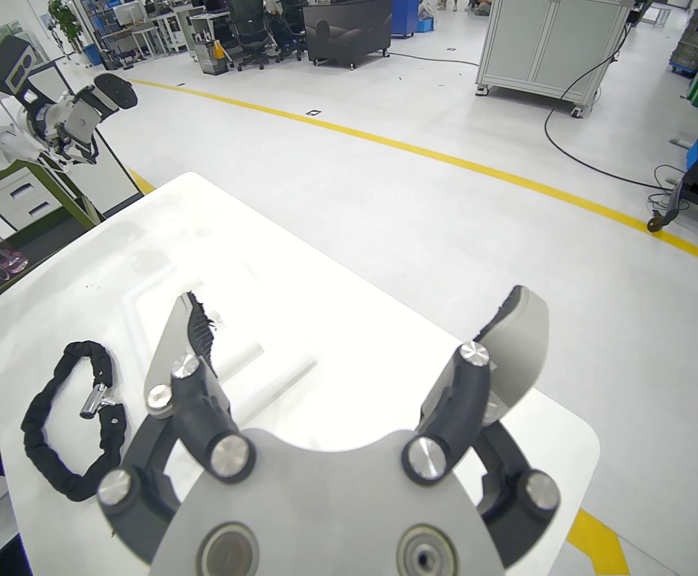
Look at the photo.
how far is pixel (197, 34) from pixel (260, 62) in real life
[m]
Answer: I get 0.98 m.
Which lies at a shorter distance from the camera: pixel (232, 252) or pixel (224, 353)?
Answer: Pixel (224, 353) is closer to the camera.
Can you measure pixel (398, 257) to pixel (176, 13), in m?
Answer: Around 5.35 m.
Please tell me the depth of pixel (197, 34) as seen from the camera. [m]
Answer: That's 3.54 m.
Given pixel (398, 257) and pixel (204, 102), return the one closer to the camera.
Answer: The closer one is pixel (398, 257).
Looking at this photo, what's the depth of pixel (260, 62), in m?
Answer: Estimated at 3.71 m.
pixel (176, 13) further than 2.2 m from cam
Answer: yes
